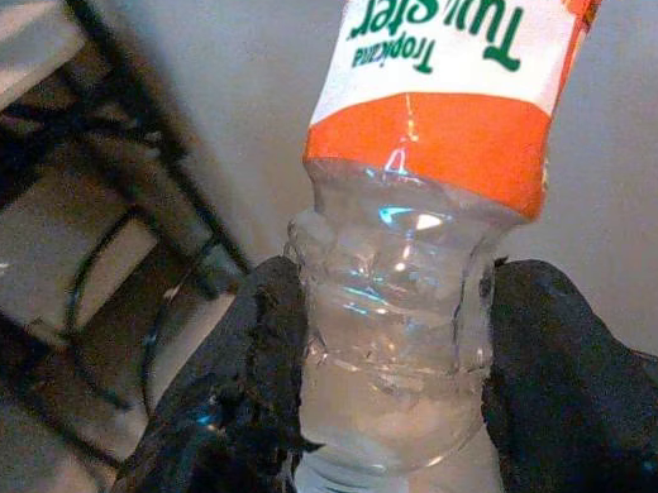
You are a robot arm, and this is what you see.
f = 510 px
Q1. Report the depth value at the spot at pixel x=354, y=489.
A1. 9.9 cm

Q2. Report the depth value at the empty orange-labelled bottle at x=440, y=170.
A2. 7.0 cm

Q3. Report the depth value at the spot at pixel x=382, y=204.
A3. 7.8 cm

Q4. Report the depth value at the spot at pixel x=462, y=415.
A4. 8.8 cm

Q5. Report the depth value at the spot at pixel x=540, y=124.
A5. 7.1 cm

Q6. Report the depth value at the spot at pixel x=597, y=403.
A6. 5.9 cm

